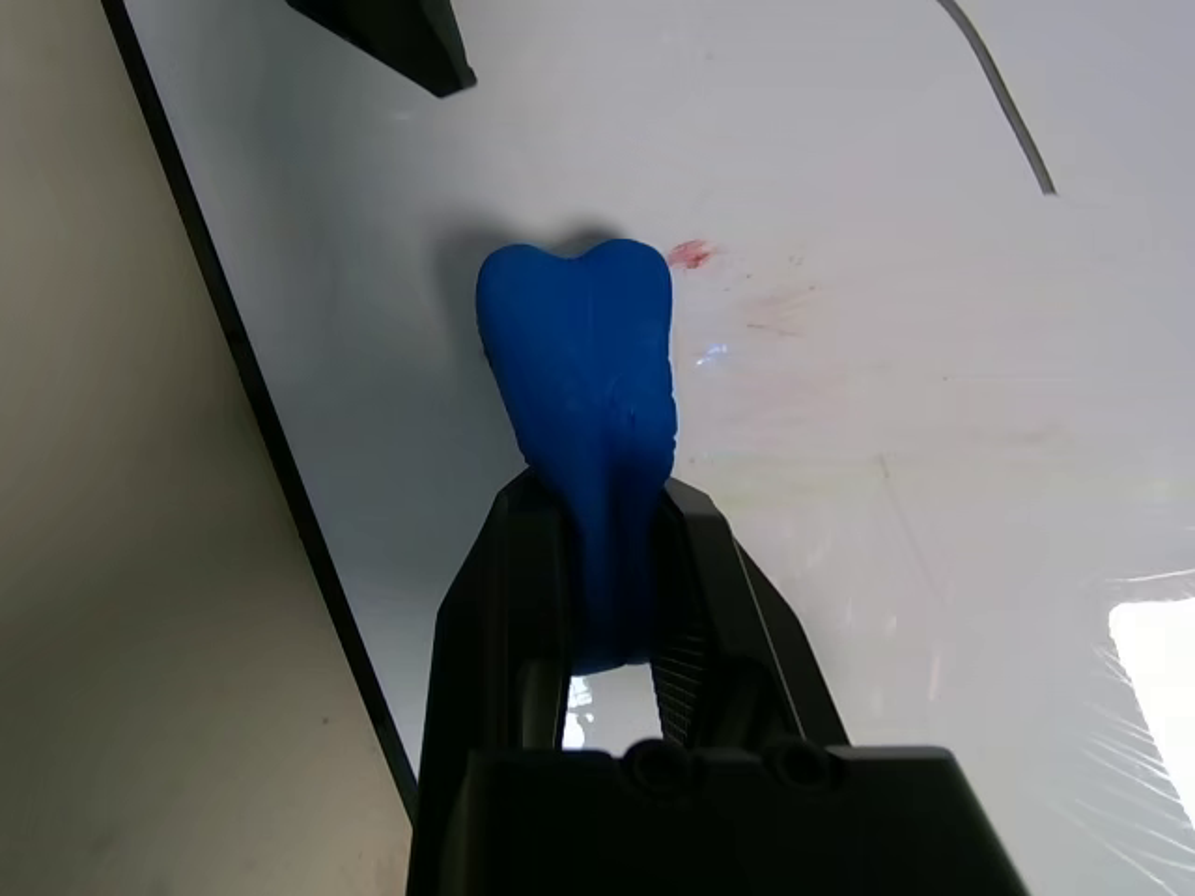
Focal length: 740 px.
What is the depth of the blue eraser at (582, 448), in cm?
12.0
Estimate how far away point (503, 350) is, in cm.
11.9
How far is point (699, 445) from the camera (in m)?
0.15
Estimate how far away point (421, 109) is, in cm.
14.6
